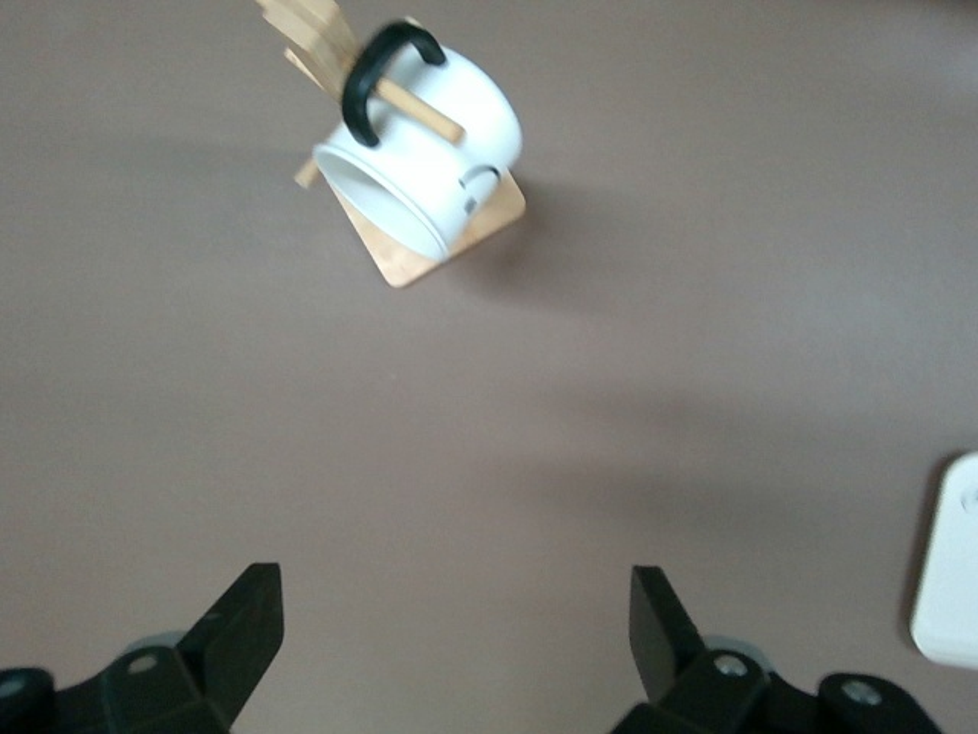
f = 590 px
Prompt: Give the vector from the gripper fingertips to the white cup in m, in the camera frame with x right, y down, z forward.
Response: (-0.029, -0.161, 0.145)

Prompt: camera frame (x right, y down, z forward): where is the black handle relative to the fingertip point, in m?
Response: (-0.034, -0.223, 0.115)

